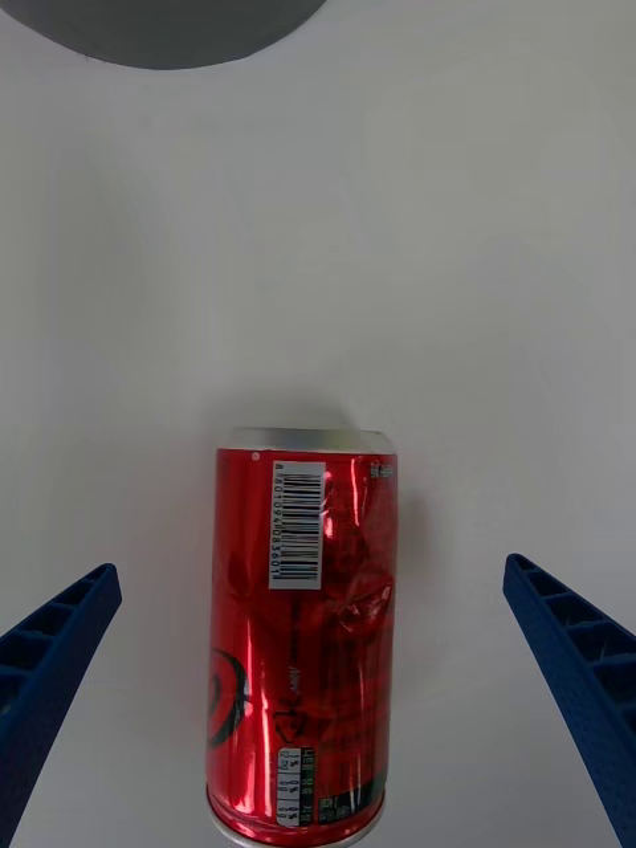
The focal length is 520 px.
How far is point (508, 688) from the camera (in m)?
0.181
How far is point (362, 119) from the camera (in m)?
0.190
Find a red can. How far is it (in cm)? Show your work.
Location: (304, 578)
Edges: (213, 634), (391, 641)
Size in the image = √((391 - 213)² + (641 - 634)²) = 178 px
True size ≈ 4.8 cm
Distance = focal length × true size / size in the image = 520 × 4.8 / 178 = 14.0 cm
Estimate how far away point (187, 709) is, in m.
0.169
